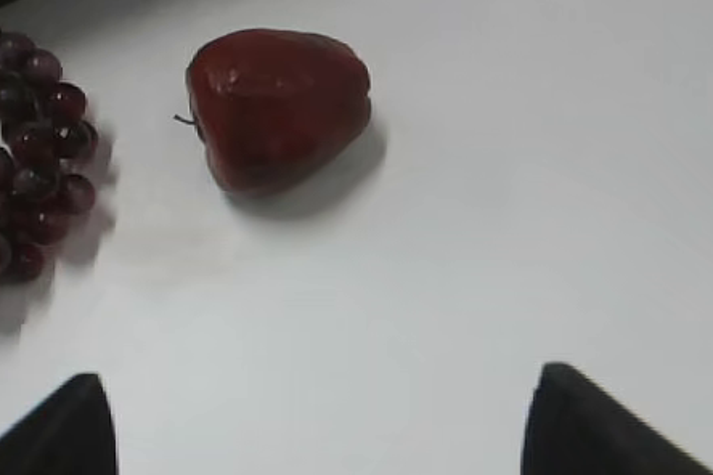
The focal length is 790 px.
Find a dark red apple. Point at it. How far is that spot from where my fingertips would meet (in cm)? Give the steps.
Where the fingertips would meet: pixel (325, 434), depth ≈ 12.1 cm
Dark red apple: pixel (281, 105), depth ≈ 32.3 cm
Forward = object depth - fingertip depth = 32.3 - 12.1 = 20.2 cm
Right of the fingertips ≈ -2.0 cm
Down from the fingertips ≈ -9.3 cm
Distance = √(forward² + right² + down²) = √(20.2² + (-2.0)² + (-9.3)²) = 22.3 cm
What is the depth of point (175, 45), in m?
0.407
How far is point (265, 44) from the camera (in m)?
0.329
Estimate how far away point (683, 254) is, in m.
0.365
